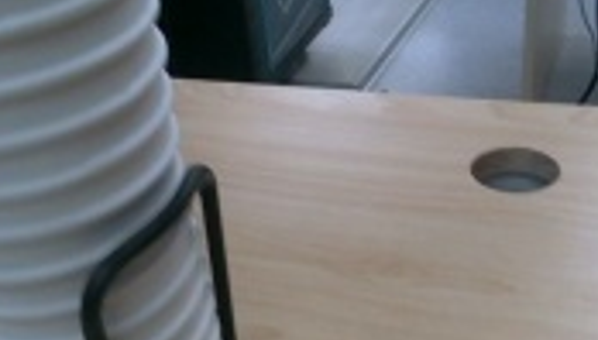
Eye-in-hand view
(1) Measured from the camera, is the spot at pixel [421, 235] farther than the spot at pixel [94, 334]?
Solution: yes
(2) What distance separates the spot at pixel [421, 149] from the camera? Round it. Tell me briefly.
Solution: Approximately 0.48 m.
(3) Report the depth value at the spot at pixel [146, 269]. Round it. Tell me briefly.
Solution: I'd estimate 0.22 m.
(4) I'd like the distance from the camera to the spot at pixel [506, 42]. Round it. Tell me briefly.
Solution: That's 2.19 m.
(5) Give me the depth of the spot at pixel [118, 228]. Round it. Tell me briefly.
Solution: That's 0.21 m.
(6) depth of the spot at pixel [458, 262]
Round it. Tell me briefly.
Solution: 0.38 m or so.
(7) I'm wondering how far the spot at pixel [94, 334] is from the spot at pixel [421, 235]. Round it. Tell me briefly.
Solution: approx 0.23 m
